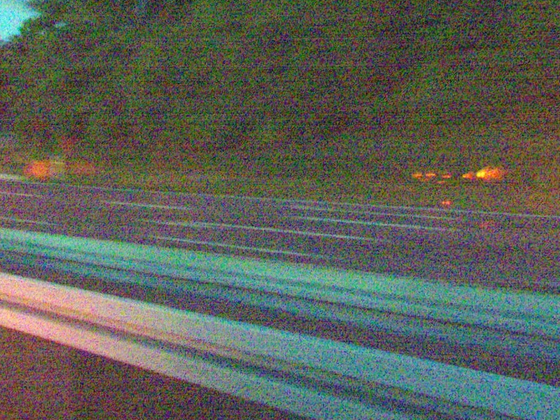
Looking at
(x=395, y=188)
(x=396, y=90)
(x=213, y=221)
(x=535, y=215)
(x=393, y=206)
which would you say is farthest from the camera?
(x=396, y=90)

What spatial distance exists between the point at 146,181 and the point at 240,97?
517 cm

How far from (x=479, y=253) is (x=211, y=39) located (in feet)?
64.0

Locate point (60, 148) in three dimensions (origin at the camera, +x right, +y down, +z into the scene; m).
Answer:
(-12.23, -3.28, 35.68)

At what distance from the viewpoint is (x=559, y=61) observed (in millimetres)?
19019

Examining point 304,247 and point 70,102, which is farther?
point 70,102

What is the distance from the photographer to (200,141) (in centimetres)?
2636

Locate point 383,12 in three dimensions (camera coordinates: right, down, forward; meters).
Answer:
(3.59, -6.71, 23.25)

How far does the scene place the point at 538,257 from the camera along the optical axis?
8.72m

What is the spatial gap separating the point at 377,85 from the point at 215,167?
7.08m

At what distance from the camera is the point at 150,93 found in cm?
2678

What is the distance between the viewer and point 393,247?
9478mm

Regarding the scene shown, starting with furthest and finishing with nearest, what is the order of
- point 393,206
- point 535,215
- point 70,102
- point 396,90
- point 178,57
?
1. point 70,102
2. point 178,57
3. point 396,90
4. point 393,206
5. point 535,215

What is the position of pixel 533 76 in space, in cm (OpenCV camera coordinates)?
(697, -363, 1917)

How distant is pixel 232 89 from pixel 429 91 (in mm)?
7131

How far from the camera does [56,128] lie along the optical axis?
3562cm

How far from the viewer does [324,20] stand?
22895mm

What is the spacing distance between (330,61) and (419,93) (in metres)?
4.92

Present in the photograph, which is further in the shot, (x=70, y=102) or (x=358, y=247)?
(x=70, y=102)

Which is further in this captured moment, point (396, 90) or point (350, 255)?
point (396, 90)

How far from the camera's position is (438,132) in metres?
21.7

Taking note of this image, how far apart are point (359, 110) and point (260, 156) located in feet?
15.0

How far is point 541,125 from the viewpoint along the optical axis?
65.5 feet
